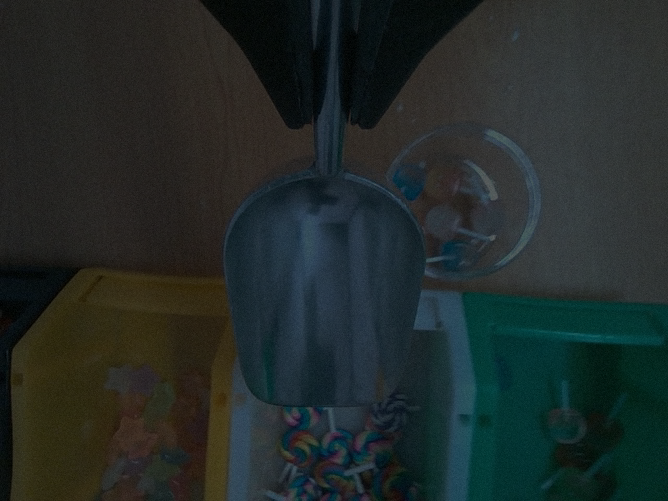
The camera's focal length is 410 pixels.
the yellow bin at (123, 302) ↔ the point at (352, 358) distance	18 cm
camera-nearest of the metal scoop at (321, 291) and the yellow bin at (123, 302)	the metal scoop
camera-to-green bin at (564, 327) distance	22 cm
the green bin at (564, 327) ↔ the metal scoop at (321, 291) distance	17 cm
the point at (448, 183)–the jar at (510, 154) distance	4 cm
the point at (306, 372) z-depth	12 cm
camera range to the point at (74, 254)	30 cm
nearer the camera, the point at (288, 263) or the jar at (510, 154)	the point at (288, 263)
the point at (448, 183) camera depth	27 cm
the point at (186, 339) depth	29 cm
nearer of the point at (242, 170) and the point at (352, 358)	the point at (352, 358)
